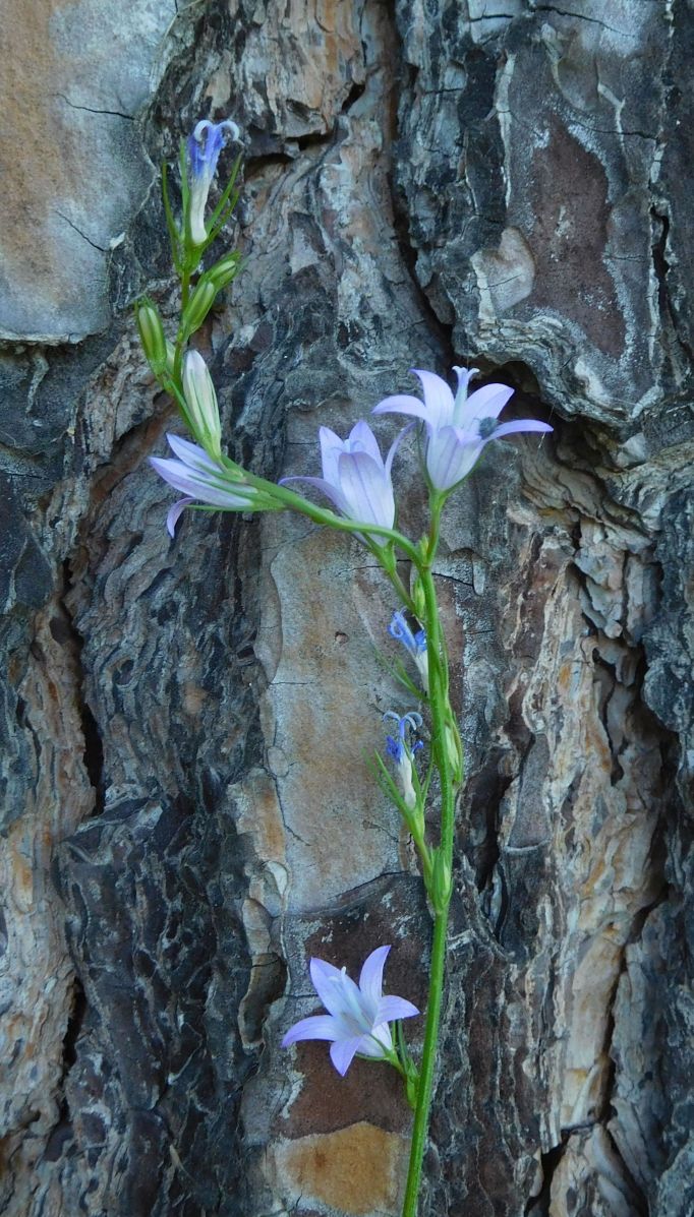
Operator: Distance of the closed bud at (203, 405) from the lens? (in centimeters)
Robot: That's 22.8 cm.
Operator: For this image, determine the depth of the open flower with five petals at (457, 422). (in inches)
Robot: About 9.0 in from the camera.
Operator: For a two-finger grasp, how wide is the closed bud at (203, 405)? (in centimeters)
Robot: About 0.4 cm across.
